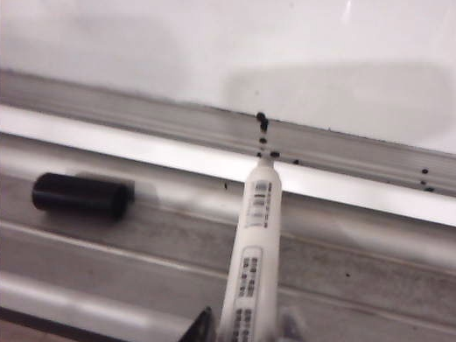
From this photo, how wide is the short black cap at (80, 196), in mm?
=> Probably around 16 mm.
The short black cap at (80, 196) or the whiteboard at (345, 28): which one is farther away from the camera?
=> Probably the short black cap.
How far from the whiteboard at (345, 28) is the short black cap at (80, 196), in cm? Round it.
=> About 12 cm apart.
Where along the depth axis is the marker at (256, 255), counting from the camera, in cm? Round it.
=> Approximately 12 cm.
